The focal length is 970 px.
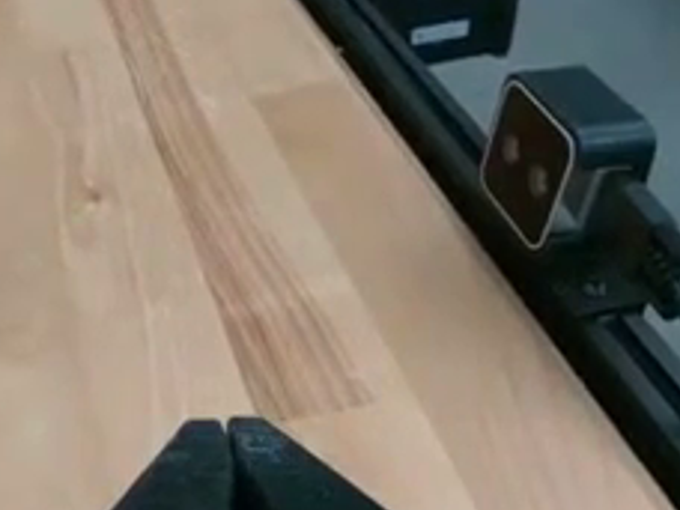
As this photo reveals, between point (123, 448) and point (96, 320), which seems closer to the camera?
point (123, 448)

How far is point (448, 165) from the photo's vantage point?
38.7cm

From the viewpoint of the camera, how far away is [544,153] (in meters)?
0.321

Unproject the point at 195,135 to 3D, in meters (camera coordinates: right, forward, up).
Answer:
(-0.061, 0.406, 0.050)

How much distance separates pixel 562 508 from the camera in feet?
0.898

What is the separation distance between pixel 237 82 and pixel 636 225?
20.1cm

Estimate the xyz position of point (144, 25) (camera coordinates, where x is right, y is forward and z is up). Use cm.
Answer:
(-9.8, 48.3, 11.6)

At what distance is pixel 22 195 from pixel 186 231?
0.234 ft

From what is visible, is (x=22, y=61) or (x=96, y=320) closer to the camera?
(x=96, y=320)

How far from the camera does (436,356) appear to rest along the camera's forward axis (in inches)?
12.41

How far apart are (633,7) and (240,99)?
210.1 cm

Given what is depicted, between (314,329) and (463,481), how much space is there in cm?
7.1

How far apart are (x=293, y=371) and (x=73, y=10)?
0.280 meters

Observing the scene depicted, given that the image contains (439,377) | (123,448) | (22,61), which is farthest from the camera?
(22,61)

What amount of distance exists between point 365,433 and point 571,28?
212.8cm

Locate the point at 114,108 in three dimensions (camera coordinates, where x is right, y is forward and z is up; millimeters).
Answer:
(-100, 422, 65)

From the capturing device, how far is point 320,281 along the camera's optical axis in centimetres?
33.9

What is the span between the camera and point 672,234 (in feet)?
0.964

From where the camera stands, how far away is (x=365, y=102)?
43.1 cm

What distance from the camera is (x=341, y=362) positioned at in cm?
31.0

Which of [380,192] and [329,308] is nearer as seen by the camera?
[329,308]

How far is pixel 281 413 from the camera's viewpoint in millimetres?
292

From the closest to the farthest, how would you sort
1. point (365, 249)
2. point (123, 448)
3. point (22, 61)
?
point (123, 448), point (365, 249), point (22, 61)
